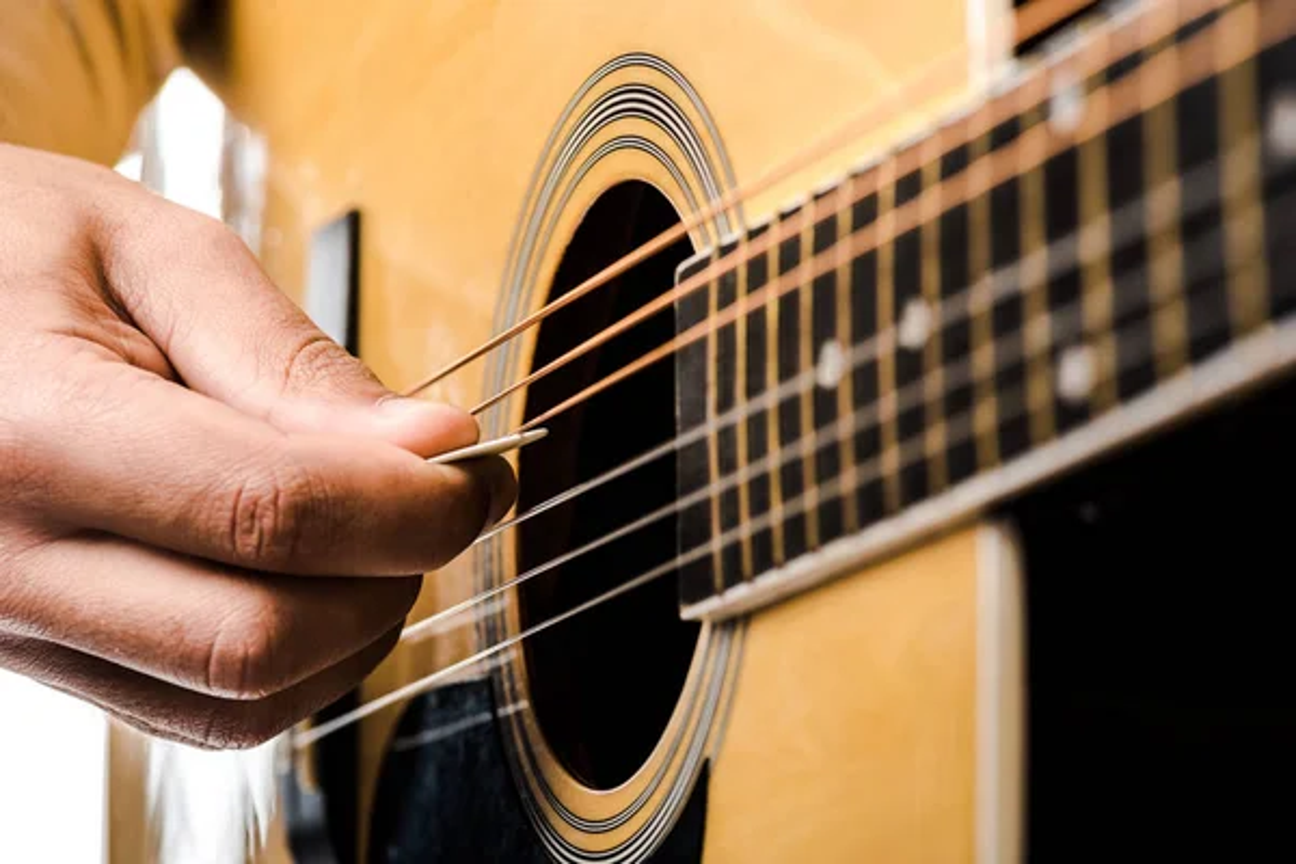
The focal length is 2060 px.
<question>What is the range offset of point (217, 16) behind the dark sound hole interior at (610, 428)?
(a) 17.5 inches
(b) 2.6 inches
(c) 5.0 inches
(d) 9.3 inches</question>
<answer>c</answer>
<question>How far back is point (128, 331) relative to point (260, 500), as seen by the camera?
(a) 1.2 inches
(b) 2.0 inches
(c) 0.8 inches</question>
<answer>b</answer>
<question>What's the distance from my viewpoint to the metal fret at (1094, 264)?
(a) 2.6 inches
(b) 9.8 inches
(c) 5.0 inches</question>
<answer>b</answer>
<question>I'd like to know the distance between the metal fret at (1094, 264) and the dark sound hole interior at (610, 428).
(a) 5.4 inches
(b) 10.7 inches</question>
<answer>a</answer>
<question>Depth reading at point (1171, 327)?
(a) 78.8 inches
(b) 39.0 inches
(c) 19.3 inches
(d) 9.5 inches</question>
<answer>d</answer>
